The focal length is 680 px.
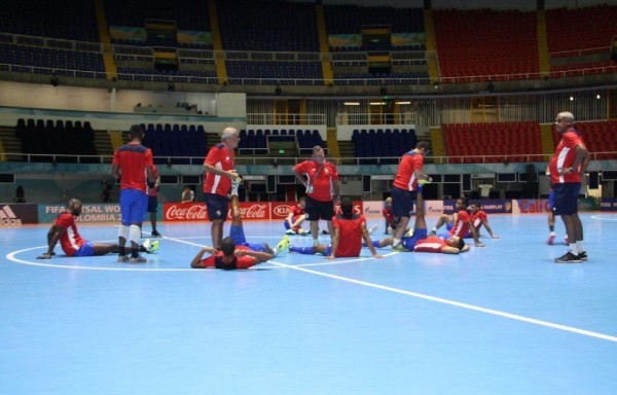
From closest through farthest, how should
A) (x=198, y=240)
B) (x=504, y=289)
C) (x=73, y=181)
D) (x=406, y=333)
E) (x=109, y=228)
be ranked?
(x=406, y=333) < (x=504, y=289) < (x=198, y=240) < (x=109, y=228) < (x=73, y=181)

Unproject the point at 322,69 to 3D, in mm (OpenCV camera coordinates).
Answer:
(933, -8605, 45656)

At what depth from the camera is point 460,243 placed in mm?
12688

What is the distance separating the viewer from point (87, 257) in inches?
478

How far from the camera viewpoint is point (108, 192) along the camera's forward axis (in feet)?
114

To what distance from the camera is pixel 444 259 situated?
1158 cm

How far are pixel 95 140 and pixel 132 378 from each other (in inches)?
1399

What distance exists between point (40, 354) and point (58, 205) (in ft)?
84.6

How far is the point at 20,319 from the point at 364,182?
3387cm

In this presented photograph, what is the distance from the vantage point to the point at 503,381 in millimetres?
4172

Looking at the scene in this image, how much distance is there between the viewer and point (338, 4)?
50.1 m

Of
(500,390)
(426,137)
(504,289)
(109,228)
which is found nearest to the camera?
(500,390)

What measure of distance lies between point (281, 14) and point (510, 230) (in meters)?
32.6

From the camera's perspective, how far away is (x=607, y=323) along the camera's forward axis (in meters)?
5.81

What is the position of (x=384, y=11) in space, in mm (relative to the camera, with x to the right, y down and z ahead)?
(5522, -13561, 49625)

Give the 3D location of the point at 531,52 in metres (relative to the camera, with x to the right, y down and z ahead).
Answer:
(15.02, -9.74, 45.81)

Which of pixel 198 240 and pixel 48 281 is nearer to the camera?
pixel 48 281

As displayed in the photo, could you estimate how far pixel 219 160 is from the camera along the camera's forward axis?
11.1 metres

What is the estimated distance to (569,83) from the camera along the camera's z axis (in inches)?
1672

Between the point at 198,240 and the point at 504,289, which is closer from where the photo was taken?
the point at 504,289

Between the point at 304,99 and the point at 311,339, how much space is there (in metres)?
41.1

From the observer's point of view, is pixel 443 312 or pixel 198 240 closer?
pixel 443 312

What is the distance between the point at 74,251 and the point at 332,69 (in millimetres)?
35524
